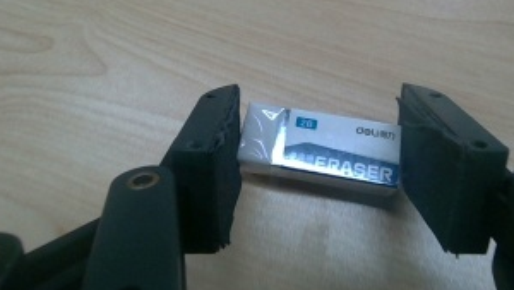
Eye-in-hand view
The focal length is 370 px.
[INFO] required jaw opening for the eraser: 1.6 cm
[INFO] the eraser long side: 3.6 cm
